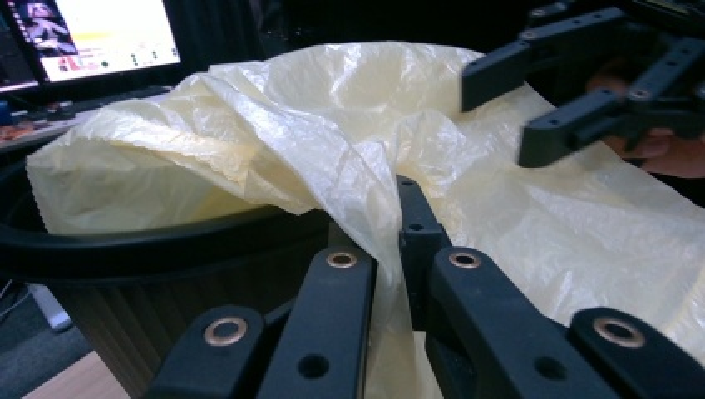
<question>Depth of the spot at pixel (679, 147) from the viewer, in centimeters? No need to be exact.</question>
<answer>20 centimeters</answer>
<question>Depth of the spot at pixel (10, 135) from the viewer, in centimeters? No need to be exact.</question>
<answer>115 centimeters</answer>
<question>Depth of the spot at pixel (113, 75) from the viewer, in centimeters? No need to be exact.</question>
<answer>172 centimeters</answer>
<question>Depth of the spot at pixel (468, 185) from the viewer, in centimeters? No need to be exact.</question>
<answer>16 centimeters</answer>
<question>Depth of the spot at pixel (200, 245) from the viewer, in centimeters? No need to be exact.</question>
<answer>13 centimeters</answer>
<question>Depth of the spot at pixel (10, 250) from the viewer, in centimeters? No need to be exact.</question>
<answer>12 centimeters</answer>
